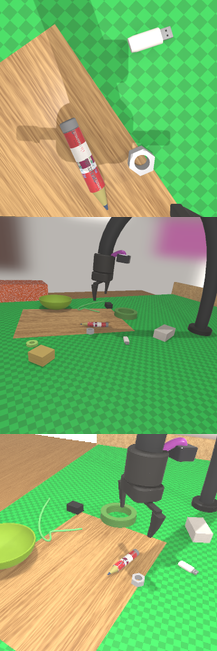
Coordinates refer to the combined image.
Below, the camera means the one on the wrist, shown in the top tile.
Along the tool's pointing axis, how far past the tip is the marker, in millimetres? 100
